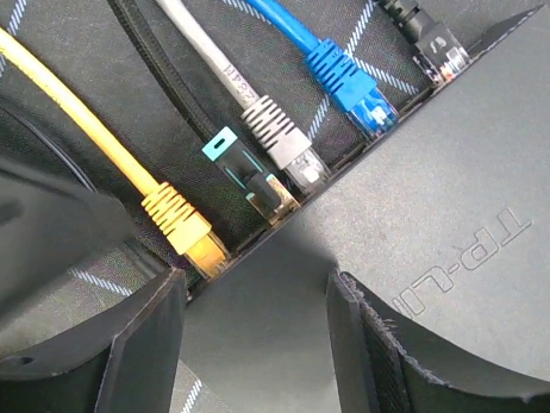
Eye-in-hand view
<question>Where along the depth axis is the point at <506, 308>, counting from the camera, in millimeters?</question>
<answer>160 mm</answer>
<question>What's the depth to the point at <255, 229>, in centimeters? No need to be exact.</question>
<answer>17 cm</answer>
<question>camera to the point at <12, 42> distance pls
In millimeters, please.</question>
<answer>141 mm</answer>
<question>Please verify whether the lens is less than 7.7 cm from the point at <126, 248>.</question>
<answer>no</answer>
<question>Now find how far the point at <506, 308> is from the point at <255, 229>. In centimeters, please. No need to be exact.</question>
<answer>9 cm</answer>
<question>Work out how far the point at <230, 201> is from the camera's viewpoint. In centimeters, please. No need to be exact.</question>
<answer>17 cm</answer>
